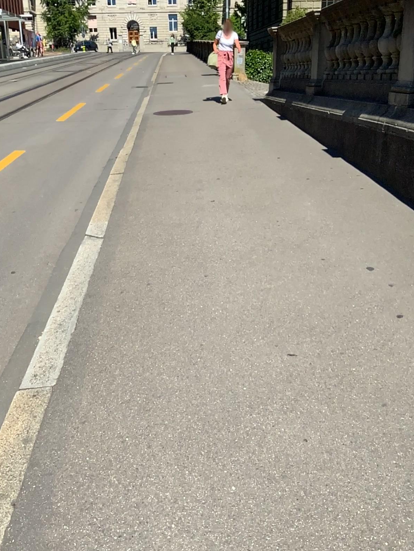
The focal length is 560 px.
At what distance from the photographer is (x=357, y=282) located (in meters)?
3.07

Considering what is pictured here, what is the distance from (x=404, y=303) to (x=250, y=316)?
787 millimetres

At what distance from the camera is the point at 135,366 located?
2.41 metres

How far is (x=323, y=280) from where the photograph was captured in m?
3.11

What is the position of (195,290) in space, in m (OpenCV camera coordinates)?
(-0.06, 0.08, 3.06)

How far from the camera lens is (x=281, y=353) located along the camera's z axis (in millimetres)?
2451

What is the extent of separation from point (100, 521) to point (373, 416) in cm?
101

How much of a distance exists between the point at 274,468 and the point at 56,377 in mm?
1025

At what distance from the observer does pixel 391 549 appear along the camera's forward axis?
1537 millimetres

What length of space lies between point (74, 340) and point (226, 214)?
73.1 inches

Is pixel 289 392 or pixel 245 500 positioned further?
pixel 289 392

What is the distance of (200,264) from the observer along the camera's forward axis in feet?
11.1

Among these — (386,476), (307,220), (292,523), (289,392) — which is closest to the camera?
(292,523)

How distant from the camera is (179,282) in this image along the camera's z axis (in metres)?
3.16

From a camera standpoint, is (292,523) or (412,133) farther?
(412,133)

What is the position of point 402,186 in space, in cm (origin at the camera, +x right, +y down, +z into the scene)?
(152, -70, 435)

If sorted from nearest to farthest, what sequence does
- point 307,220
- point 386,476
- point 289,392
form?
point 386,476 → point 289,392 → point 307,220

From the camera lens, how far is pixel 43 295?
331cm

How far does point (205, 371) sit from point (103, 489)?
713 mm

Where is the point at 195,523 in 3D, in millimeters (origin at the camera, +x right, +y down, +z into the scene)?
(-34, 715, 1638)

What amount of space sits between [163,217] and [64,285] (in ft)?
3.69

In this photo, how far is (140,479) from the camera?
1805 mm

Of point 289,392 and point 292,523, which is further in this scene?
point 289,392
